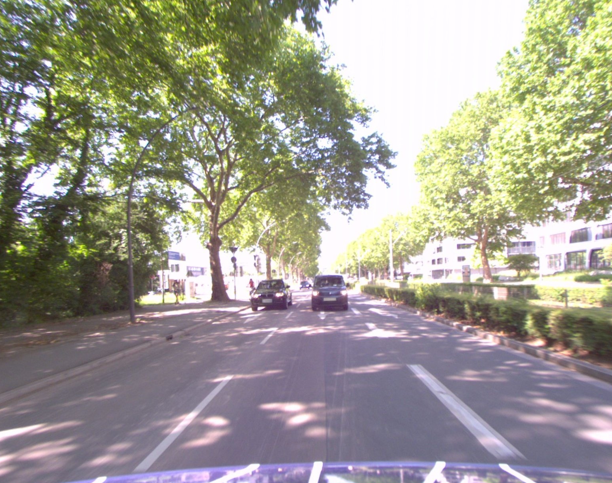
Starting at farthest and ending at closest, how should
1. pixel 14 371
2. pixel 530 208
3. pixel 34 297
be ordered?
pixel 530 208
pixel 34 297
pixel 14 371

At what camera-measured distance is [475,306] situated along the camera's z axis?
10.4 metres

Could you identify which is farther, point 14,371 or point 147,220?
point 147,220

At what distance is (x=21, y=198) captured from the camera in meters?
13.5

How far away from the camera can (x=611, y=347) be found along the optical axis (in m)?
5.42

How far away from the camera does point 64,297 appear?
15639 millimetres

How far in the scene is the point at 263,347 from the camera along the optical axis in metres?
9.00

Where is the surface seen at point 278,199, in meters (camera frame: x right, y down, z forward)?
(-1.73, -2.71, 24.78)

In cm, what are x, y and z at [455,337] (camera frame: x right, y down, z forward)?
(403, 259, 933)

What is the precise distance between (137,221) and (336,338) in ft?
52.1

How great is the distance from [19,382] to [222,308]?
15304mm

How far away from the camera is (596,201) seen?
26348mm

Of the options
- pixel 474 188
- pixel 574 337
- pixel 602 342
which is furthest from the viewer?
pixel 474 188

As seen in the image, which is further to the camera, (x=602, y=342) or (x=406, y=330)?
(x=406, y=330)

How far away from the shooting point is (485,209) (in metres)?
46.7

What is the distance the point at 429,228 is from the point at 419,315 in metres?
36.4

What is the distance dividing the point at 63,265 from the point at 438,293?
16153 millimetres

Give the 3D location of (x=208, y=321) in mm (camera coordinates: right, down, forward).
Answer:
(-4026, 3377, 14864)

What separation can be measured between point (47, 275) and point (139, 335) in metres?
5.74

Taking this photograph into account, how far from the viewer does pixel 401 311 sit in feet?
53.6

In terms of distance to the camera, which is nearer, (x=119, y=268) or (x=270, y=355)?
(x=270, y=355)

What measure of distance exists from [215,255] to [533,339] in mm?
21943

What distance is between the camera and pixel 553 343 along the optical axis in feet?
22.4
